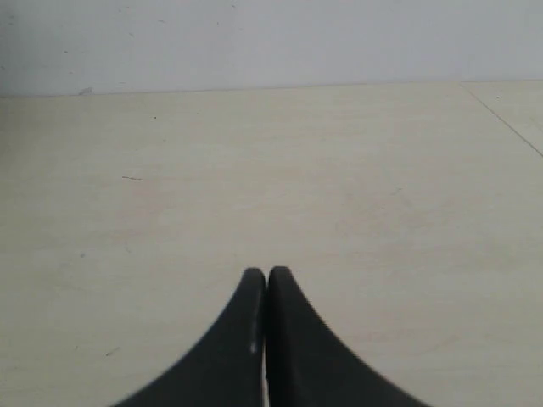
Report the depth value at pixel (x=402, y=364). 28.2 cm
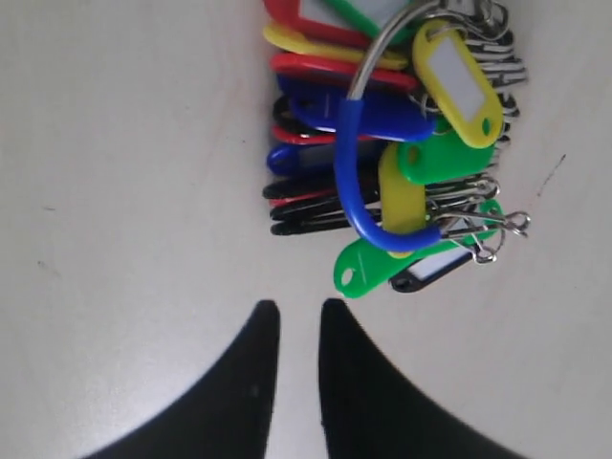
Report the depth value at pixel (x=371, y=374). 8.3 cm
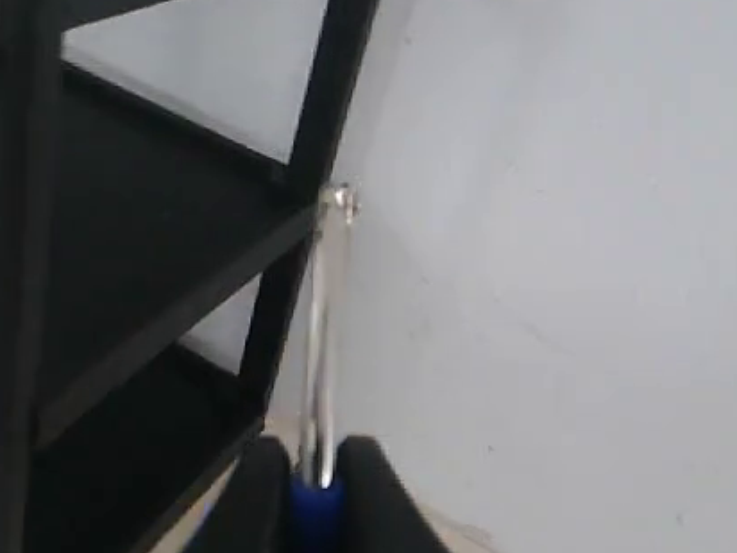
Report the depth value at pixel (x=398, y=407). 52.9 cm
